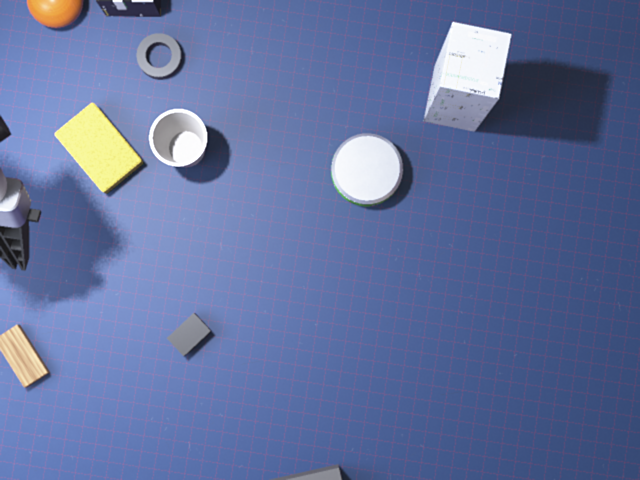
| the block located at x=189, y=334 distance from lens | 1.5 m |
| depth order the box located at x=467, y=76 vs the spot at x=163, y=37 - farther | the spot at x=163, y=37 |
| depth at the spot at x=187, y=325 | 1.5 m |
| viewer distance to the spot at x=365, y=28 | 1.6 m |
| range to the spot at x=198, y=133 | 1.5 m |
| line length the block located at x=189, y=334 to the box located at x=467, y=76 | 0.5 m |
